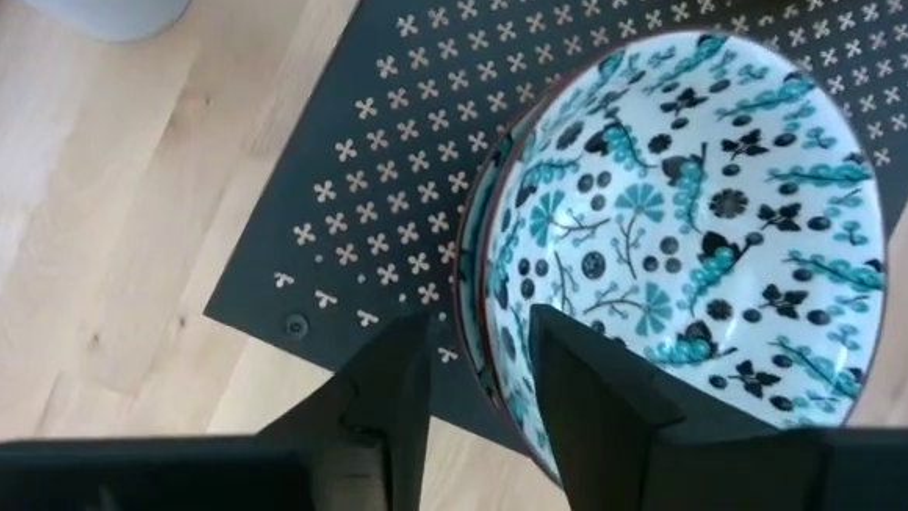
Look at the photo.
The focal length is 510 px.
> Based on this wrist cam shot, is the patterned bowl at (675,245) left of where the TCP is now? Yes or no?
no
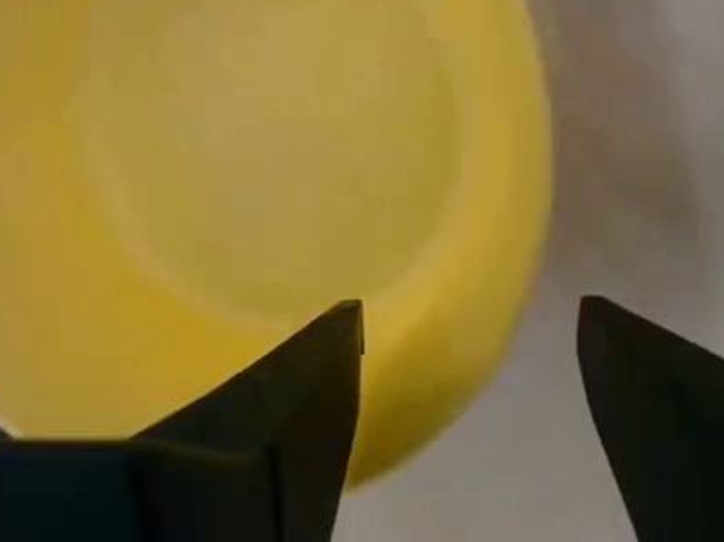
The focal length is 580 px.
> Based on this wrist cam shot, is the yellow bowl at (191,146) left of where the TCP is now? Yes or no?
yes
